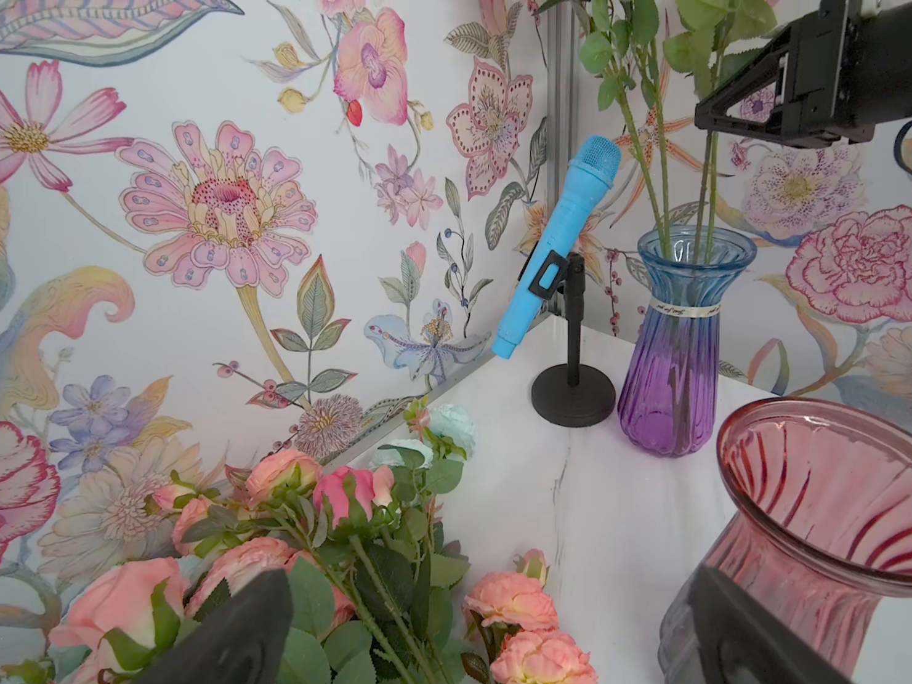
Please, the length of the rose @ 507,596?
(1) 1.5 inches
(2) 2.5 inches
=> 2
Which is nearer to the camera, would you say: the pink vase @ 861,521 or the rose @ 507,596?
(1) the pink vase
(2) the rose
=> 1
